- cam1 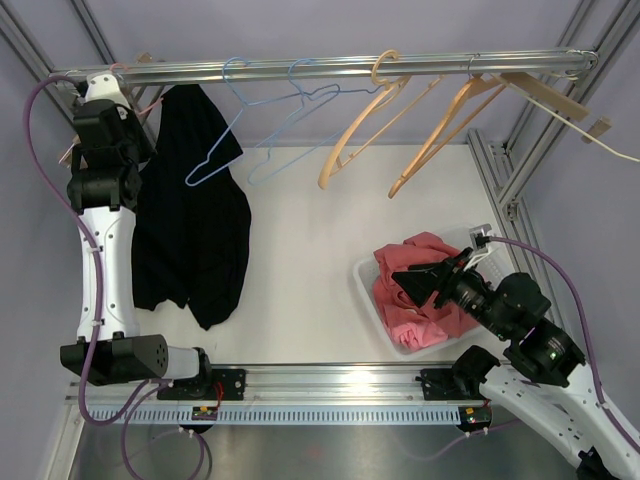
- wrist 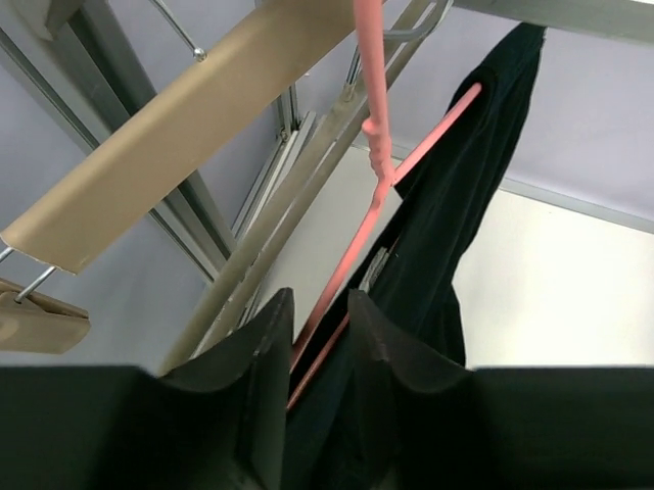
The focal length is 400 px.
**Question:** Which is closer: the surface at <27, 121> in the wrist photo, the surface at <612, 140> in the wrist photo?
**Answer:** The surface at <27, 121> in the wrist photo.

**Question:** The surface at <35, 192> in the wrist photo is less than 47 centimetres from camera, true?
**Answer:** Yes.

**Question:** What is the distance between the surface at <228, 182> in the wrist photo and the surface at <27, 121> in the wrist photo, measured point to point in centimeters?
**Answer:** Around 31.4 centimetres.

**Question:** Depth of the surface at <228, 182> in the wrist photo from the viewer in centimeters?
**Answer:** Its depth is about 51.1 centimetres.

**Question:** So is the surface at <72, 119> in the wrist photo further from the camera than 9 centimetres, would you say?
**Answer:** Yes.

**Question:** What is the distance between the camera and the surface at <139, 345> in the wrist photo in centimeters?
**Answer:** 39.9 centimetres or so.

